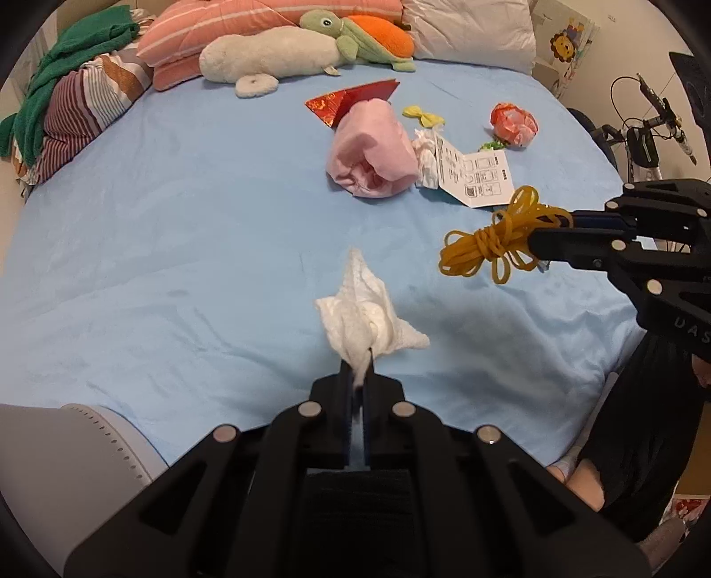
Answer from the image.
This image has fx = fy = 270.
1. Of pixel 468,311 and pixel 580,224, is the latter farther from the camera?
No.
2. Let me check the distance from pixel 229,242 to pixel 550,426. Answer in cm. Round it. Leave out the unit.
42
3. Taking depth into account, what's the distance between pixel 580,224 and pixel 257,387, in cm? Round it. Leave out the unit.
27
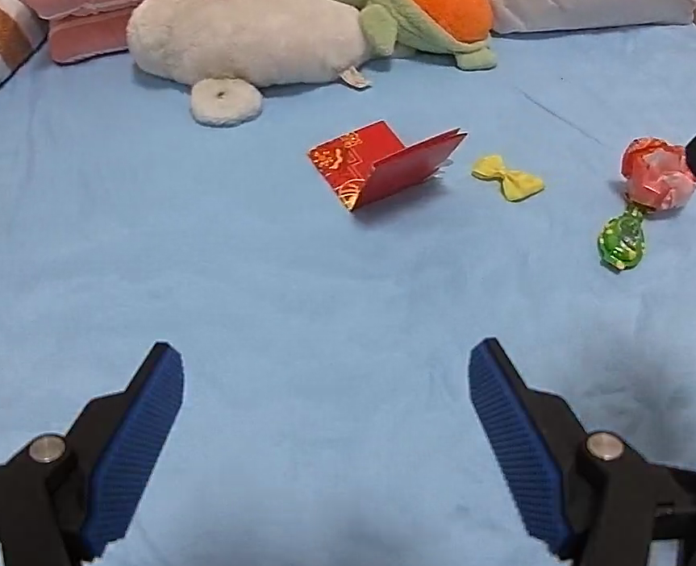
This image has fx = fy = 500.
4. Of pixel 135,535 and pixel 33,289, is the latter farther from the camera?
Yes.
5. Let me check the distance from pixel 298,443 to pixel 649,228. Answer in cm. Round it. Leave out the unit.
37
6. Taking depth into account, what's the distance between pixel 135,535 and pixel 474,335, in cm? Round it. Leave out the unit.
28
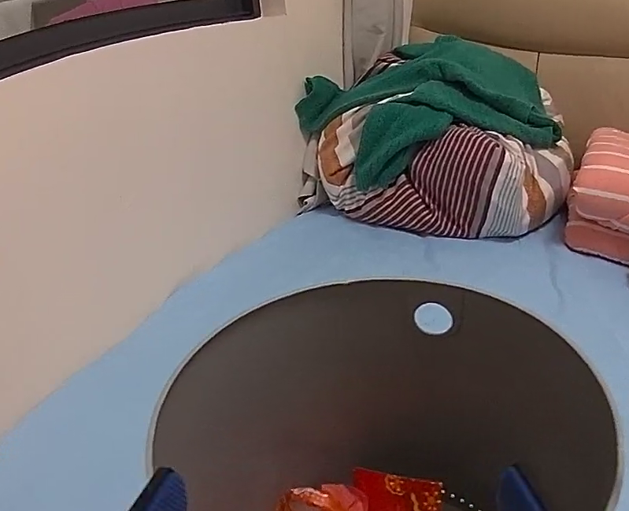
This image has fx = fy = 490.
7. Of pixel 98,214 and pixel 343,401, is the latter farther from the camera?
No.
8. Let me check the distance from pixel 190,168 to pixel 31,279. Answer in cm. Round it. Leave out the unit.
37
9. Taking depth into account, what's the distance between pixel 593,97 and pixel 343,401, in cm? Round it. Leave out the unit.
121
